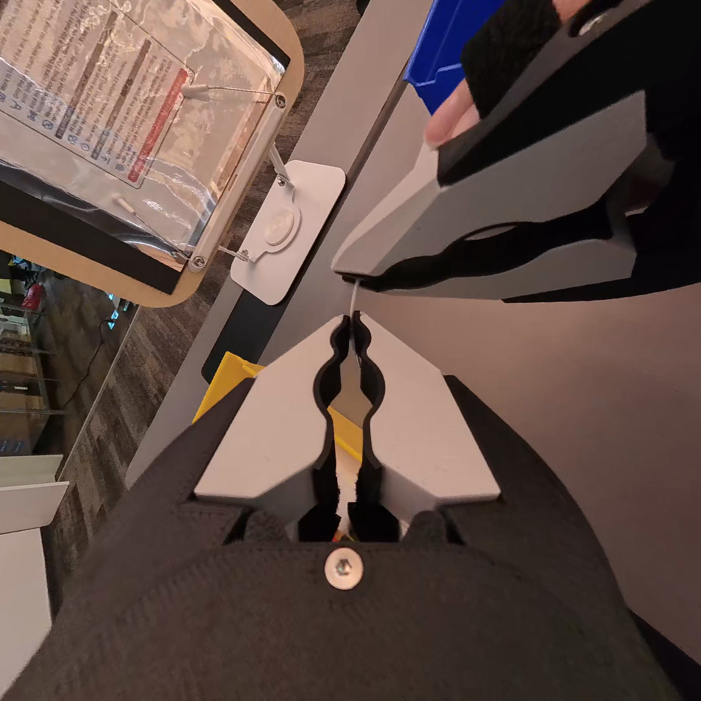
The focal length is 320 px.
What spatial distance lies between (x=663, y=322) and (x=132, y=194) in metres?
0.478

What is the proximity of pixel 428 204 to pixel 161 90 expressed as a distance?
0.361 m

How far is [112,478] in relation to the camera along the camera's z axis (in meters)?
2.208

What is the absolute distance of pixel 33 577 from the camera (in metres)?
2.306

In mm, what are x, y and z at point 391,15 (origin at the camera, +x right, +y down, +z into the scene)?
(63, -508, 476)

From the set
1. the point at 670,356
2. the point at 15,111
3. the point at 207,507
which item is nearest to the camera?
the point at 207,507

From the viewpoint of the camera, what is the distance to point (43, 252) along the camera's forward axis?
313 millimetres

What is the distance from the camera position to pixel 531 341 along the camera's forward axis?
27.8 centimetres

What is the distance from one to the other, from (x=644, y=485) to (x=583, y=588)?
24.2cm

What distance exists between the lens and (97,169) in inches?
12.03

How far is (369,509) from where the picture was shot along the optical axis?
27.0 cm

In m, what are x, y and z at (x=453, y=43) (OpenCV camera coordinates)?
(0.103, -0.308, 0.314)

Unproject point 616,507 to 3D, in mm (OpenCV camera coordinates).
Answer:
(187, 110, 225)

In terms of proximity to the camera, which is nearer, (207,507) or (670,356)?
(207,507)

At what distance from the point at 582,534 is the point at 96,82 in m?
0.444

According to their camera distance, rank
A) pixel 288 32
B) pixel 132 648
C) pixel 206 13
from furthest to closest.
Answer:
pixel 288 32, pixel 206 13, pixel 132 648

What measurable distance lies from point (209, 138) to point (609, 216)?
37.3 cm

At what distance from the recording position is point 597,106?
6.2 cm

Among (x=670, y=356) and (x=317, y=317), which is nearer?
(x=670, y=356)

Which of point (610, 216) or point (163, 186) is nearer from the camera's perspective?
point (610, 216)

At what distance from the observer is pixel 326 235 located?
17.86 inches

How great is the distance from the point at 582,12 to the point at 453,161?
0.031m

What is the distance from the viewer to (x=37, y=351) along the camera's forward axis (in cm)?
345.4
